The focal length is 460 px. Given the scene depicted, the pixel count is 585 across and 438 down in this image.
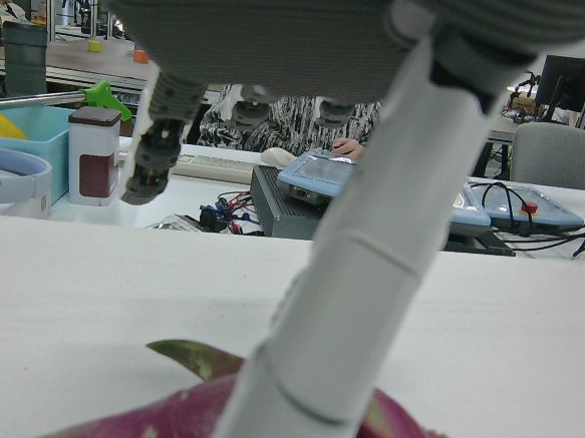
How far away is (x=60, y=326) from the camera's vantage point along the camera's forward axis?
0.905 ft

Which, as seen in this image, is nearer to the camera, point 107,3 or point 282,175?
point 107,3

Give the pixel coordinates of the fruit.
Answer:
(171,427)

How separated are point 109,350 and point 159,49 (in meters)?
0.22

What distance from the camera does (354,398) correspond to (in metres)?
0.07

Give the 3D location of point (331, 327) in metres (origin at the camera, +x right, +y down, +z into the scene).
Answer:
(0.005, 0.015, 0.065)

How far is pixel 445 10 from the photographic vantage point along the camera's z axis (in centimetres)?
6.3

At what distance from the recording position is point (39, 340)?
0.26 meters

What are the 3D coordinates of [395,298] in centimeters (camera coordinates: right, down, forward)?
(1.5, 1.1, 6.7)

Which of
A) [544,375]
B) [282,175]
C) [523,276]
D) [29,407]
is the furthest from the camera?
[282,175]

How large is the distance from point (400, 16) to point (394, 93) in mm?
13

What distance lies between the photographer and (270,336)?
7.2 centimetres

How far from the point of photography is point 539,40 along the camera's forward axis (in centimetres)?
6.4

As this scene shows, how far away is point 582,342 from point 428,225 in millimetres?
354

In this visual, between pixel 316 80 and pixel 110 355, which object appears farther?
pixel 110 355

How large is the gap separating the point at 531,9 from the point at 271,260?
330 mm

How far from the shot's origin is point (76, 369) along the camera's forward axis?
0.25 metres

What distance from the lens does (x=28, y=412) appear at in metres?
0.22
